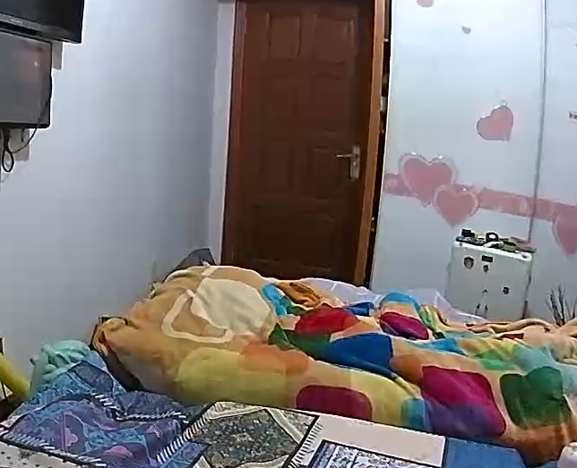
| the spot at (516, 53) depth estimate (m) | 2.51 |
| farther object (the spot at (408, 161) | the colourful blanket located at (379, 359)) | spot at (408, 161) |
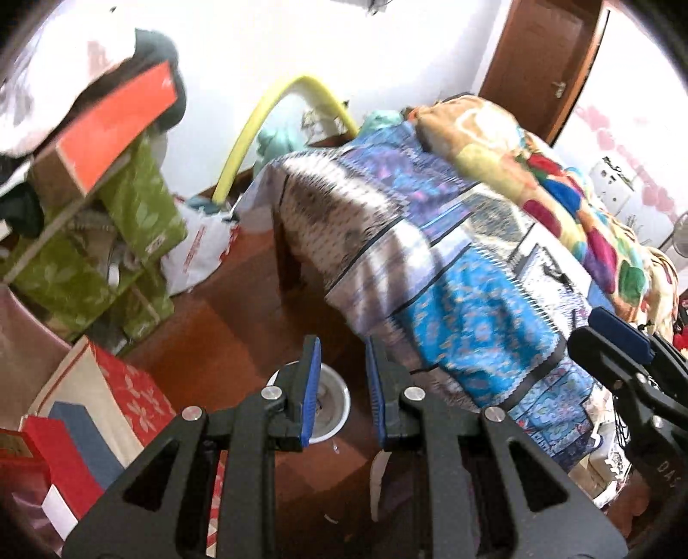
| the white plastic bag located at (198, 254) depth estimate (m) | 0.78 |
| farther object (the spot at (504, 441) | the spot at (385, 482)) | spot at (385, 482) |
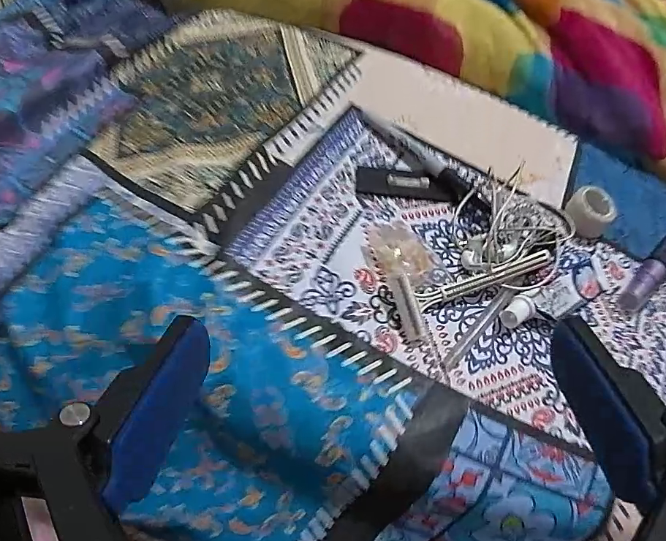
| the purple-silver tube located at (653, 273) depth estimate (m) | 0.28 |
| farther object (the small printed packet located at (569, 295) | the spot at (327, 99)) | spot at (327, 99) |
